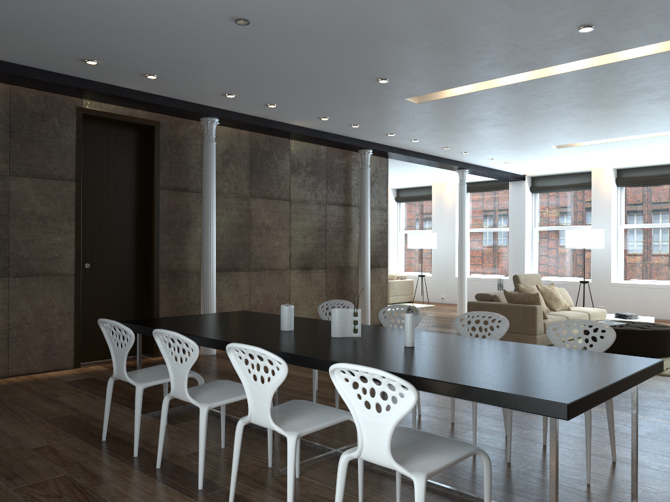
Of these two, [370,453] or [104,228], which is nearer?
[370,453]

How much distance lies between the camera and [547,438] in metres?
3.93

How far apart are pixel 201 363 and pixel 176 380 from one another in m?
3.38

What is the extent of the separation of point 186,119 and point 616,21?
4.87 m

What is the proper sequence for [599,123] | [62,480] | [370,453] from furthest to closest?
[599,123] > [62,480] > [370,453]

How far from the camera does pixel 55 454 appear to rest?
3.58m

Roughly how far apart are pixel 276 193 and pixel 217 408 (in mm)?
4163

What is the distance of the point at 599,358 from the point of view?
2915 mm

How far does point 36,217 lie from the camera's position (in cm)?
592

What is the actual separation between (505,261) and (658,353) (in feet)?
22.5

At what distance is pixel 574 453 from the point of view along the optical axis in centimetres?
365

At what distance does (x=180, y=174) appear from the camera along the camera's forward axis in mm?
7128

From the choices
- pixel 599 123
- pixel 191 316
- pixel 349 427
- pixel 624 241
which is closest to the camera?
pixel 349 427

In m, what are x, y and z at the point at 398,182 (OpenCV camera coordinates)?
(1.55, -1.69, 14.23)

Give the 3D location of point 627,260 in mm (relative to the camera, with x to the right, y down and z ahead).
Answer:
(5961, 193, 11814)

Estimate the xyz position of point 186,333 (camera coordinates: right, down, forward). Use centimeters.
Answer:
(-96, 53, 376)

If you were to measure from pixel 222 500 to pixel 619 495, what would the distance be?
2046mm

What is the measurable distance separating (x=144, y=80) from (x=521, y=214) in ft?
31.0

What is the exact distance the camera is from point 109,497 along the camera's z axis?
2968 millimetres

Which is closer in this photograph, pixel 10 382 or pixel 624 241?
pixel 10 382

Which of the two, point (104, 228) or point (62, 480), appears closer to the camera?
point (62, 480)

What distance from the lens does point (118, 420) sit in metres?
4.31

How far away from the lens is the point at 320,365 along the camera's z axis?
2868 mm
